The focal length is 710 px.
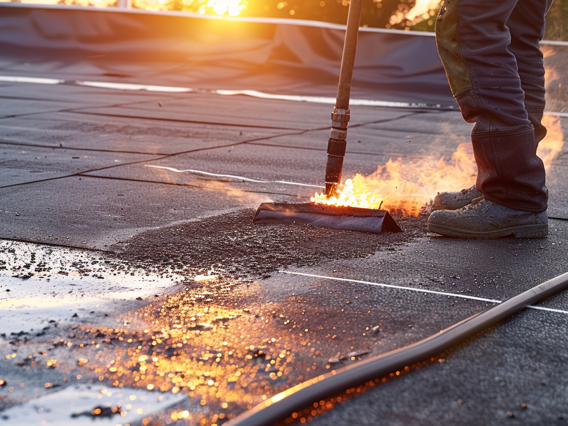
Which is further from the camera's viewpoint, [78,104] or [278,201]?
[78,104]

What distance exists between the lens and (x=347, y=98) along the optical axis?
301 cm

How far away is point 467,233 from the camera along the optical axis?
2.88 m

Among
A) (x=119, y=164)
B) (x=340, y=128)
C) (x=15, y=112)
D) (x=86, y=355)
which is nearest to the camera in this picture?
(x=86, y=355)

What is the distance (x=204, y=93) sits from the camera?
9.65m

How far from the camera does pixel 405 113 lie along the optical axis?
836 centimetres

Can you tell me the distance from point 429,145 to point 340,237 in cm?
317

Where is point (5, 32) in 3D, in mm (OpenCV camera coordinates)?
(-5431, -3534, 14130)

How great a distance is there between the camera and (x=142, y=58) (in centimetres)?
1298

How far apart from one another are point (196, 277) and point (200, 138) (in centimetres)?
355

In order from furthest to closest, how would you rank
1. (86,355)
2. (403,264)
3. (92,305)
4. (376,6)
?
(376,6)
(403,264)
(92,305)
(86,355)

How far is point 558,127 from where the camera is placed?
7.50 meters

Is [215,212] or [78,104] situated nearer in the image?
[215,212]

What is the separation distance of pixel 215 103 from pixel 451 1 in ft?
19.6

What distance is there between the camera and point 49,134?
5.61m

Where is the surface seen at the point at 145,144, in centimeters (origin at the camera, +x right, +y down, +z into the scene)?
(-102, -51, 532)

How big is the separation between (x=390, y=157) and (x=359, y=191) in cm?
155

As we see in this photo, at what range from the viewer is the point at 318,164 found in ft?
15.5

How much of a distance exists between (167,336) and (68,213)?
1.54 metres

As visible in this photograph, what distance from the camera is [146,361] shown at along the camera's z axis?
5.43 feet

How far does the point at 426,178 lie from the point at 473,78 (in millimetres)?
1557

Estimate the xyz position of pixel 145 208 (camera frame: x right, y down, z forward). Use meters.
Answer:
(-0.63, -0.02, 3.28)

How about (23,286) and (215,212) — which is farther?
(215,212)
